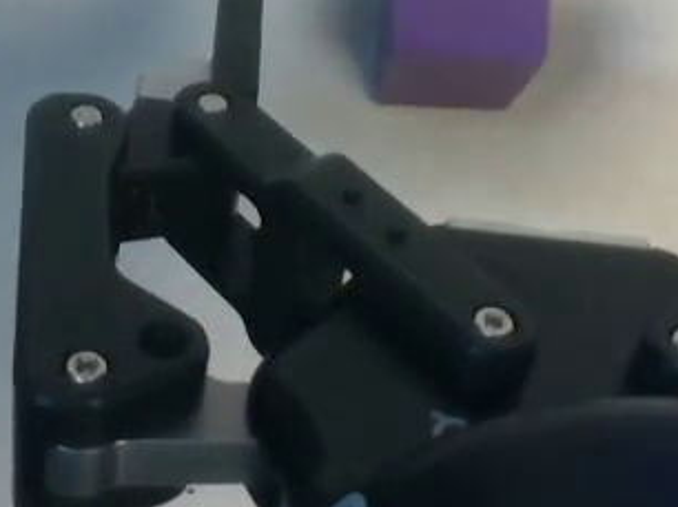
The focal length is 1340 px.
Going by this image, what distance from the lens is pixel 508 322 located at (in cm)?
13.8

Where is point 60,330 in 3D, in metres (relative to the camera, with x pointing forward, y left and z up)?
(0.145, 0.030, -0.008)

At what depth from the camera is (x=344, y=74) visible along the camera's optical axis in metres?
0.284

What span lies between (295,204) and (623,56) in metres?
0.147

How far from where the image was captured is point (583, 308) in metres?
0.148

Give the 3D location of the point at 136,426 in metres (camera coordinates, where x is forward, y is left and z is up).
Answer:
(0.144, 0.022, -0.018)

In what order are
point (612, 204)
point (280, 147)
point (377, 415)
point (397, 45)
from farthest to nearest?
point (612, 204) > point (397, 45) > point (280, 147) > point (377, 415)

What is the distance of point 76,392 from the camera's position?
0.453 feet

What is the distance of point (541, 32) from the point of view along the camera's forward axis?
0.248 m

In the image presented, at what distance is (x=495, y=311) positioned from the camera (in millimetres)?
139

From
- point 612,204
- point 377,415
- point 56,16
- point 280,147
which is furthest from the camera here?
point 612,204

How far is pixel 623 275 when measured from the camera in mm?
153

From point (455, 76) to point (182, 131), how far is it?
100mm

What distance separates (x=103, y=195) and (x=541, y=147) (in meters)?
0.152

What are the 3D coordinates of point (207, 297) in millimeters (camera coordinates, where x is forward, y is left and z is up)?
(330, 32, -11)

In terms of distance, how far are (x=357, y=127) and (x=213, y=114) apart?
0.122m

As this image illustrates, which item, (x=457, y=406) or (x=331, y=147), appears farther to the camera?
(x=331, y=147)

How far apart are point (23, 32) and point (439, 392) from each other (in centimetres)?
16.7

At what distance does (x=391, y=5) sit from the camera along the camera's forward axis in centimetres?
25.4

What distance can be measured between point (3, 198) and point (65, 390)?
0.558 ft

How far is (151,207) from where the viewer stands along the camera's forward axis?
0.587ft

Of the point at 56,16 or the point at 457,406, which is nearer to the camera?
the point at 457,406
